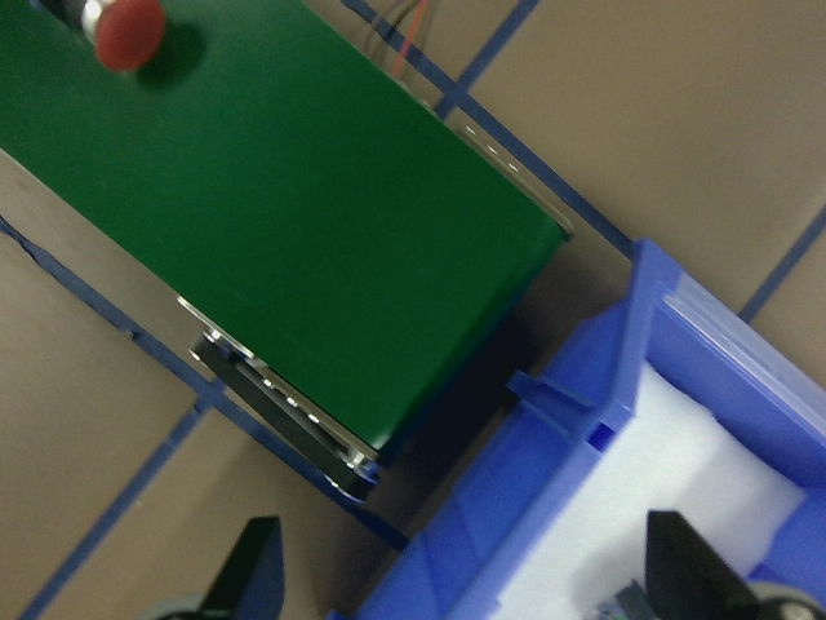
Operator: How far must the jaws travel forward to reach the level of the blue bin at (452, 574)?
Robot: ~113 millimeters
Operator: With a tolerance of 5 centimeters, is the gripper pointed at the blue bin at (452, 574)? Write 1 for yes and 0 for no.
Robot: 0
